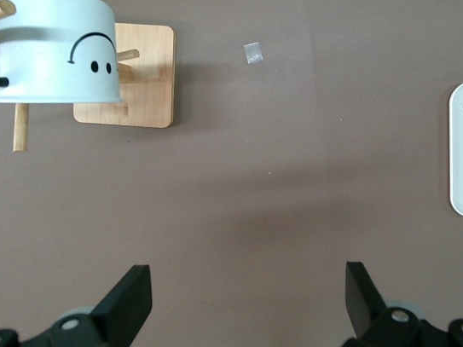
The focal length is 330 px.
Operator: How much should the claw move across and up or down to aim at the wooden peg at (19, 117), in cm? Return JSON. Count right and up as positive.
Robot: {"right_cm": -22.4, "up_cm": 7.6}
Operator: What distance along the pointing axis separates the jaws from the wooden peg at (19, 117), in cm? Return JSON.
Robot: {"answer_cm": 14.6}
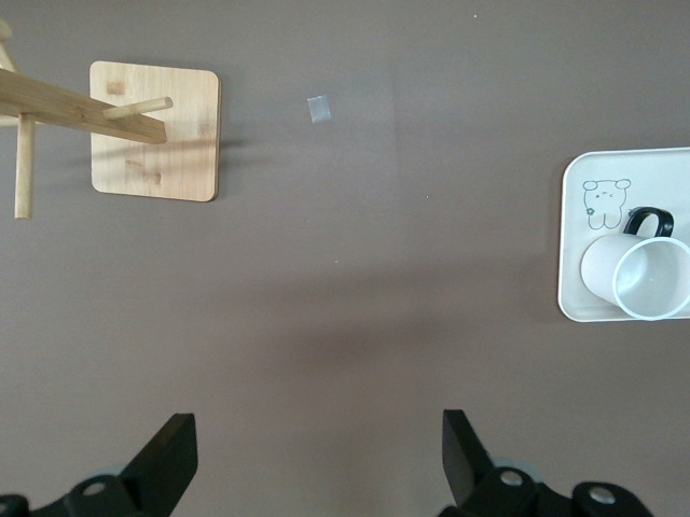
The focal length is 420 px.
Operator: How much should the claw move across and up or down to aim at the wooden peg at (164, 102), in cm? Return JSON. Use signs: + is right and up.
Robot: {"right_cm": -15.3, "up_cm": 18.6}
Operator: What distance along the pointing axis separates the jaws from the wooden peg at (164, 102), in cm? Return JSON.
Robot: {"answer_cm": 22.0}
